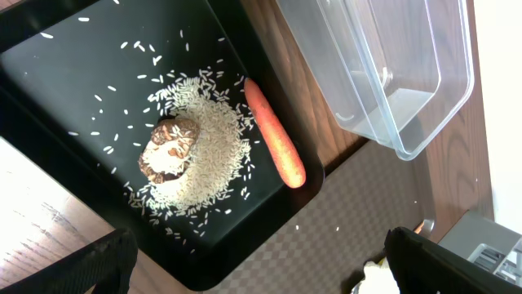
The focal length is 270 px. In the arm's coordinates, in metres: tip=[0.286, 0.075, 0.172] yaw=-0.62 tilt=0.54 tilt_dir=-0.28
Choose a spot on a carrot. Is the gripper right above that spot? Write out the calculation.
Carrot: at (283, 152)
Where the gripper would land: (171, 139)
Error right in the image ≈ 0.115 m
Error up in the image ≈ -0.026 m
Image right, in the arm's axes = (cos(yaw), sin(yaw)) = (cos(-0.62), sin(-0.62)) = (0.814, -0.581)
Image up, in the arm's axes = (-sin(yaw), cos(yaw)) = (0.581, 0.814)
Move = error right * image right + error up * image up = 0.115 * (0.814, -0.581) + (-0.026) * (0.581, 0.814) = (0.079, -0.088) m
Goal = tip + move = (0.286, 0.075) + (0.079, -0.088) = (0.365, -0.013) m
Distance to move = sqrt(0.079^2 + (-0.088)^2) = 0.118 m
Lined up (within 0.02 m)? 0.118 >= 0.02, so no
